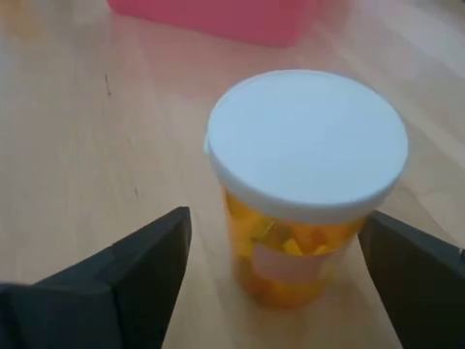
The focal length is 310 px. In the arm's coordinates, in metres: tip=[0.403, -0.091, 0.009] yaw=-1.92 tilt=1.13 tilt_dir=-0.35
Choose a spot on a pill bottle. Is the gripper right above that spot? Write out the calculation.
Pill bottle: pixel (306, 184)
Going straight down, the gripper lands at: (277, 227)
Error right in the picture: about 0.001 m
Error up in the picture: about -0.021 m (as if seen from straight overhead; perspective puts the point's pixel above the landing spot)
Picture right, in the arm's axes = (cos(yaw), sin(yaw)) = (cos(-1.92), sin(-1.92)) = (-0.342, -0.940)
Picture up, in the arm's axes = (-sin(yaw), cos(yaw)) = (0.940, -0.342)
Move = error right * picture right + error up * picture up = 0.001 * (-0.342, -0.940) + (-0.021) * (0.940, -0.342) = (-0.020, 0.006) m
Goal = tip + move = (0.403, -0.091) + (-0.020, 0.006) = (0.383, -0.085) m
Distance to move = sqrt((-0.020)^2 + 0.006^2) = 0.021 m
Lined up (within 0.02 m)? 0.021 >= 0.02, so no
